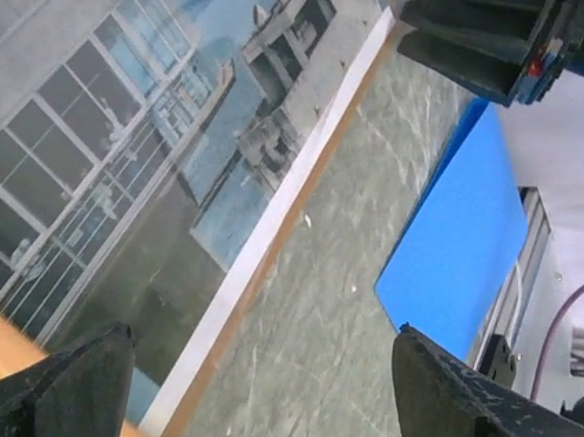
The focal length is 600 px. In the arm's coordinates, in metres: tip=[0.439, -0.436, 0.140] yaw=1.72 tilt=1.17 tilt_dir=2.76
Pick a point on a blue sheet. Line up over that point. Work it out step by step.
Blue sheet: pixel (462, 239)
Spot straight below the gripper: (34, 314)
Error right in the picture ≈ 0.376 m
Error up in the picture ≈ 0.053 m
Picture right, in the arm's axes = (cos(yaw), sin(yaw)) = (cos(1.72), sin(1.72)) = (-0.149, 0.989)
Picture up, in the arm's axes = (-sin(yaw), cos(yaw)) = (-0.989, -0.149)
Move = error right × picture right + error up × picture up = 0.376 × (-0.149, 0.989) + 0.053 × (-0.989, -0.149) = (-0.108, 0.364) m
Target = tip + move = (0.439, -0.436) + (-0.108, 0.364) = (0.331, -0.072) m
Length of the move = √((-0.108)² + 0.364²) = 0.380 m
Already lined up (within 0.02 m)? 0.380 ≥ 0.02, so no
